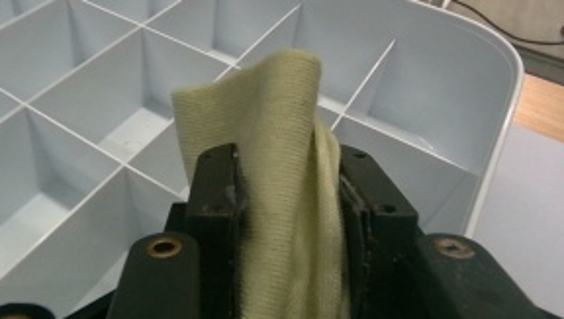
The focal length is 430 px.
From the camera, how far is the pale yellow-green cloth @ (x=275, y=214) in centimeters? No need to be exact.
8 centimeters

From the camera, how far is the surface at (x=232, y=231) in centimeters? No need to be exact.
7 centimeters

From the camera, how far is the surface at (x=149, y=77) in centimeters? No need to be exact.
25 centimeters

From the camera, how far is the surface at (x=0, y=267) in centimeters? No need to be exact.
19 centimeters

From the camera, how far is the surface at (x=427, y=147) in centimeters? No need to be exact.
27 centimeters

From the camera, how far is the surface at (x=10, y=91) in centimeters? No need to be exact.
24 centimeters

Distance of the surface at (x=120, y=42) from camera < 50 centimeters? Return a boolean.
True

